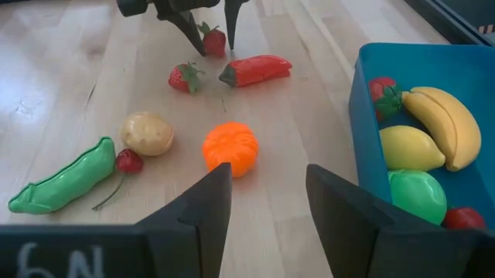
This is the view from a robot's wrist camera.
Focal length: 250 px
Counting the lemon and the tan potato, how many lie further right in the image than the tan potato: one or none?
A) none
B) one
B)
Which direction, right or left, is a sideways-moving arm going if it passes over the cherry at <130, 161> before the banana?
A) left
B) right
B)
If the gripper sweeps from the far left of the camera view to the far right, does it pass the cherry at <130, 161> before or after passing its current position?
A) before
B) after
A)
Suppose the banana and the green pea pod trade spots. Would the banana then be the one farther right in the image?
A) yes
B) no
B)
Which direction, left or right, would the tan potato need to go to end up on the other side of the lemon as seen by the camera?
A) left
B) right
B)
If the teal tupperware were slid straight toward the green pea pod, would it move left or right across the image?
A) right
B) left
B)
